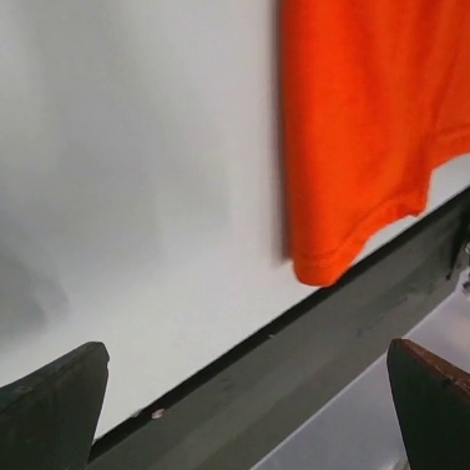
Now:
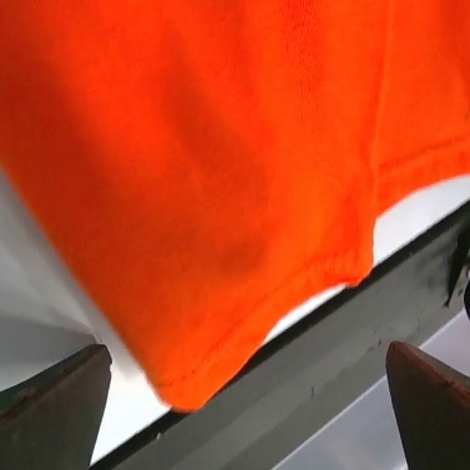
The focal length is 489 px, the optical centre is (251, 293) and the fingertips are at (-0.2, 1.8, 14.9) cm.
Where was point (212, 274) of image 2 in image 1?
[351, 180]
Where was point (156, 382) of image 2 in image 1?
[313, 255]
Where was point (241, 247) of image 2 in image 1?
[368, 165]
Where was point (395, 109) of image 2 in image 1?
[451, 91]
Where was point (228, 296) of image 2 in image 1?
[355, 202]
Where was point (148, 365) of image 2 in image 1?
[312, 241]
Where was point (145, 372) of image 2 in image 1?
[300, 253]
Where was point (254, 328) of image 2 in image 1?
[361, 235]
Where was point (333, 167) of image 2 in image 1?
[419, 122]
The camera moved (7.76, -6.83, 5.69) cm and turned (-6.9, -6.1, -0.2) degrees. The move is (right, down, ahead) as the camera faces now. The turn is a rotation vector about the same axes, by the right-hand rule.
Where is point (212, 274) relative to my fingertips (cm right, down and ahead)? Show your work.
Match in image 1: (351, 180)
Lens distortion: small
Corrected for the turn = (351, 180) rotated by (6.9, 6.1, 0.2) degrees = (412, 112)
Parallax in x = 412 - 212 = 200 px
Pixels from centre = 412 - 251 = 161 px
Depth = (focal length * move right - pixels from centre * move ahead) / parallax = (489 * 7.76 - 161 * 5.69) / 200 = (3794.64 - 916.09) / 200 = 2878.55 / 200 = 14.4 cm
Right of the camera = (x - centre x) * depth / focal length = (212 - 251) * 14.4 / 489 = -1.1 cm
Down from the camera = (y - centre y) * depth / focal length = (274 - 293) * 14.4 / 489 = -0.6 cm
From the fingertips = (right, down, depth) - fingertips = (-1.1, -0.6, 14.4) - (-0.2, 1.8, 14.9) = (-0.9, -2.4, -0.5) cm
Between the fingers? no
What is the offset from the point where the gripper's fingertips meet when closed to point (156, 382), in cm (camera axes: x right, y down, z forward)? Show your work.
Match in image 1: (313, 255)
Lens distortion: small
Corrected for the turn = (313, 255) rotated by (6.9, 6.1, 0.2) degrees = (369, 194)
Parallax in x = 369 - 156 = 213 px
Pixels from centre = 369 - 251 = 118 px
Depth = (focal length * move right - pixels from centre * move ahead) / parallax = (489 * 7.76 - 118 * 5.69) / 213 = (3794.64 - 671.42) / 213 = 3123.22 / 213 = 14.7 cm
Right of the camera = (x - centre x) * depth / focal length = (156 - 251) * 14.7 / 489 = -2.9 cm
Down from the camera = (y - centre y) * depth / focal length = (382 - 293) * 14.7 / 489 = 2.7 cm
From the fingertips = (right, down, depth) - fingertips = (-2.9, 2.7, 14.7) - (-0.2, 1.8, 14.9) = (-2.7, 0.9, -0.2) cm
Between the fingers? maybe
